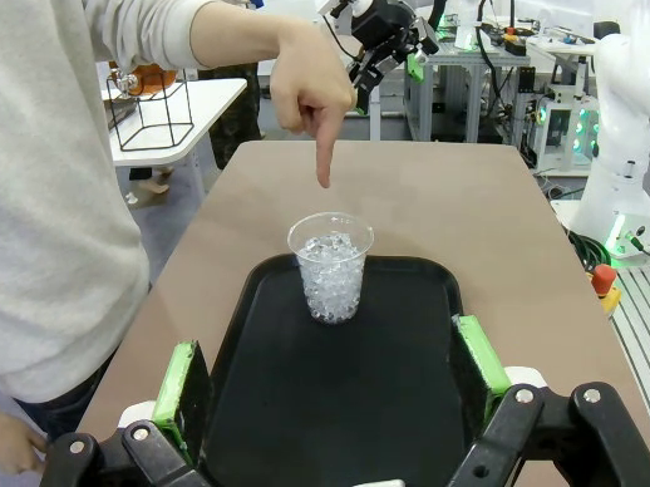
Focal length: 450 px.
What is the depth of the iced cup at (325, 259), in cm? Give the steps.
Real size ≈ 12.3 cm
Opposite edges: (312, 316), (337, 212)
Size in the image = √((337 − 312)² + (316 − 212)²) = 107 px
Depth = focal length × real size ÷ size in the image = 450 × 12.3 ÷ 107 = 51.7 cm
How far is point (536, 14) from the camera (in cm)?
221.5
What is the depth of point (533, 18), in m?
2.261
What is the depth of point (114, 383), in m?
0.436
